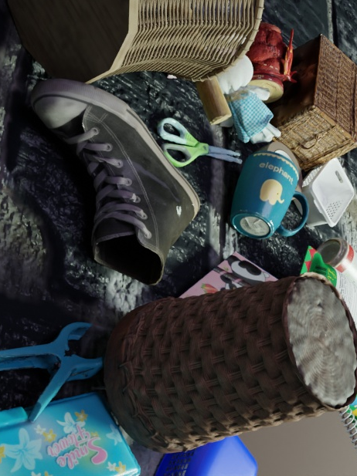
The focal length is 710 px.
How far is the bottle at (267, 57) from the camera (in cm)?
111.4
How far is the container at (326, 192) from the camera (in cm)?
117.3
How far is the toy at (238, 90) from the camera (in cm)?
103.0
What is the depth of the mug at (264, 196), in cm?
99.6
